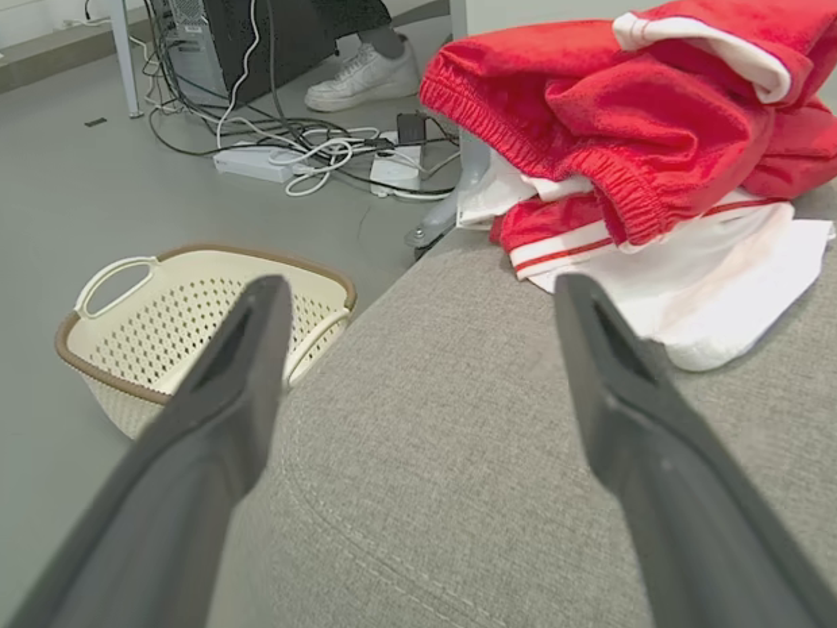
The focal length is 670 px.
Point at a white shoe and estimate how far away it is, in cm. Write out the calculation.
Pixel: (365, 74)
Edges: (310, 87), (416, 63)
Apparent span = √((416 − 310)² + (87 − 63)²) = 109 px
Physical span ≈ 26.2 cm
Depth = focal length × physical span / apparent span = 670 × 26.2 / 109 = 161.0 cm
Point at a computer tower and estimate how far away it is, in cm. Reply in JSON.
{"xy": [209, 3], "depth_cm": 149.4}
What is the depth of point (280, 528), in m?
0.26
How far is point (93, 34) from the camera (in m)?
2.16
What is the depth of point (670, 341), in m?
0.26
